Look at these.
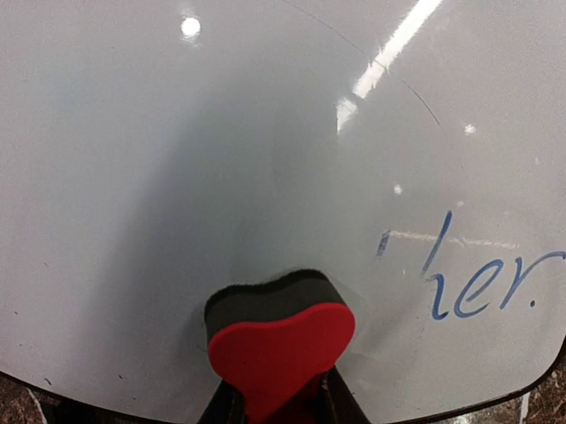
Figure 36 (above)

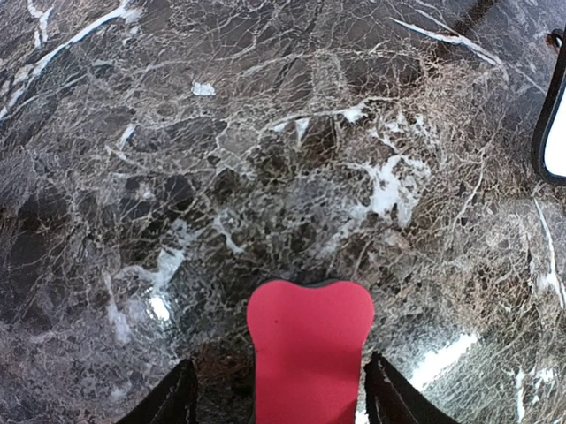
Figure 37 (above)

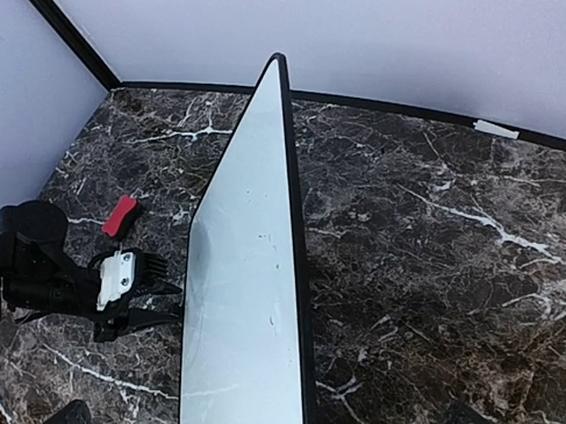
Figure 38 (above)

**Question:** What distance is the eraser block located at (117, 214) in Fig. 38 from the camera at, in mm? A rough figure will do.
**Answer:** 585

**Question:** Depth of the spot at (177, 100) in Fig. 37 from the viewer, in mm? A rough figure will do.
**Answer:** 113

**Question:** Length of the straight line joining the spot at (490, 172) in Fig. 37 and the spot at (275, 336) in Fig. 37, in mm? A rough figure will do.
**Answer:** 124

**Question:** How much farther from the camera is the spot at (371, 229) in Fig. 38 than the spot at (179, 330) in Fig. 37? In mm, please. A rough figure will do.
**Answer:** 361

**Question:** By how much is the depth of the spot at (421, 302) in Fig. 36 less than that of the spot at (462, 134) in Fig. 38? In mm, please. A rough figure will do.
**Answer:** 392

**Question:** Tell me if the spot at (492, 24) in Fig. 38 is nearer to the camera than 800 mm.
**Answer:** Yes.

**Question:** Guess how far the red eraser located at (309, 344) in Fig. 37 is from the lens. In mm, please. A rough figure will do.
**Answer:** 85

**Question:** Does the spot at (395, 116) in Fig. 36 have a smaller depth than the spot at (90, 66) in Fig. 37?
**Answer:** Yes.

